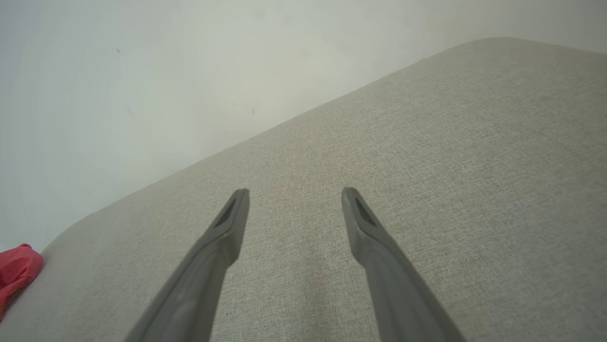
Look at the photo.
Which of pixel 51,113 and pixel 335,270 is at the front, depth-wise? Pixel 335,270.
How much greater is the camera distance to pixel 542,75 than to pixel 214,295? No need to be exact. 7 inches.
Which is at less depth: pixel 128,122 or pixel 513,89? Pixel 513,89.
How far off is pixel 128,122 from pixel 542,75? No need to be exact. 31 inches.
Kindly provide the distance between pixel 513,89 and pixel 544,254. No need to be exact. 8 inches.
